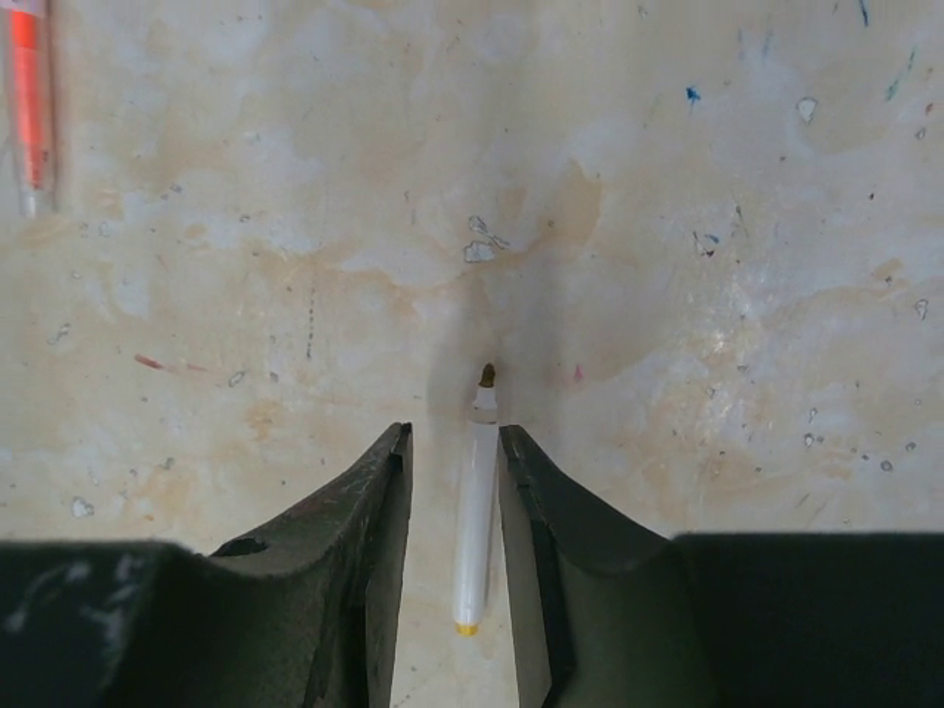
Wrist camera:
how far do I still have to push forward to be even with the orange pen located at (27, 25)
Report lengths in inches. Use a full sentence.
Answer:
Along the tool axis, the orange pen located at (27, 25) sits beyond the tool tip by 3.4 in.
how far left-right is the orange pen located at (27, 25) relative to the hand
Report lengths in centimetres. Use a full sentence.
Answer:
The left/right displacement of the orange pen located at (27, 25) relative to the tool tip is 11.5 cm left.
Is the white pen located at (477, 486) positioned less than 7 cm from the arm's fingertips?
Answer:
Yes
